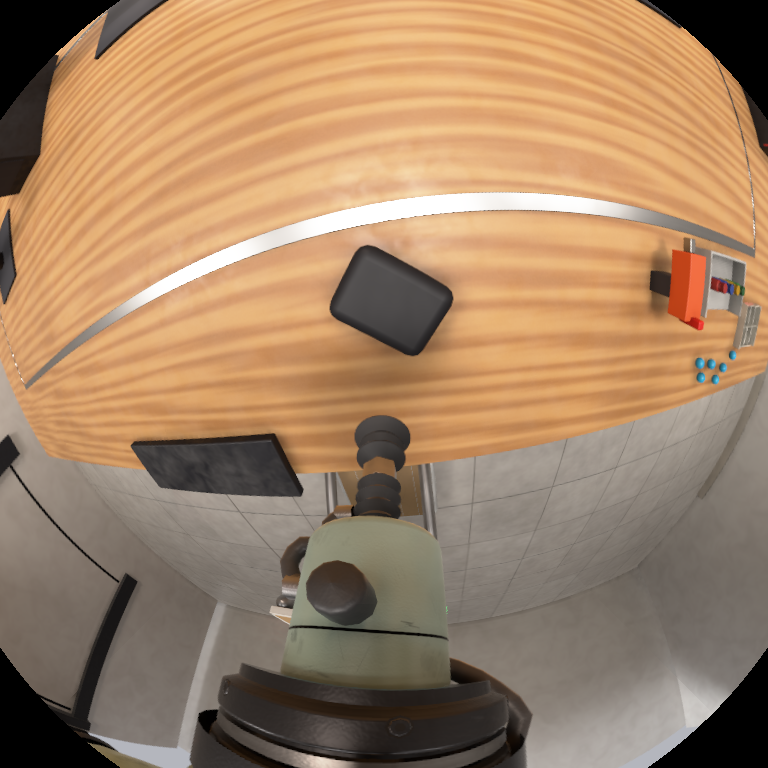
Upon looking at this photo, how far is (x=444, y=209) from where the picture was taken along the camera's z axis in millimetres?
278

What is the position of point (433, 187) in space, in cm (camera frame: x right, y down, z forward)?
(5.8, -22.9, 26.8)

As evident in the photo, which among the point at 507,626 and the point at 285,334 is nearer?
the point at 285,334

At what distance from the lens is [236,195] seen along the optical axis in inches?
10.65

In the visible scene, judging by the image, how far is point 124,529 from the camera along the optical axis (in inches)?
105.26

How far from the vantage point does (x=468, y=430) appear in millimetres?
433

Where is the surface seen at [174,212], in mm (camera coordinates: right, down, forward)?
(-304, -249, 273)

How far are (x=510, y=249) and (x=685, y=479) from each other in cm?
387.4

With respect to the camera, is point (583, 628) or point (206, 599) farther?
point (206, 599)

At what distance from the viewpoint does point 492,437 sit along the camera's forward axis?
43.9cm

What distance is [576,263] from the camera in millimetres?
295

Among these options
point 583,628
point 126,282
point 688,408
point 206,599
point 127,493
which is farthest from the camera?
point 206,599

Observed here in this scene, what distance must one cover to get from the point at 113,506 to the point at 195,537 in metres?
1.857

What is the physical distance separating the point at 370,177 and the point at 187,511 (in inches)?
118.16

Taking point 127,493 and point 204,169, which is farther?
point 127,493

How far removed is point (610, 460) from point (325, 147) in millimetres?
2305

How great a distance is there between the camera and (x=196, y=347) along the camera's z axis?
0.378 metres

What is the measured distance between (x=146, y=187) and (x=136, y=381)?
37.2cm

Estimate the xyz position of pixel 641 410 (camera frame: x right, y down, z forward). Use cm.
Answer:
(53.1, 5.5, 40.4)

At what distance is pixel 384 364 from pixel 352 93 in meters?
0.370

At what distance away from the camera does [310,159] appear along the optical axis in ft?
0.828

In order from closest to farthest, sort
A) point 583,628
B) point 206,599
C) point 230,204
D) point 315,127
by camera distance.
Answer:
point 315,127 → point 230,204 → point 583,628 → point 206,599

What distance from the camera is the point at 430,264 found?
0.315 metres
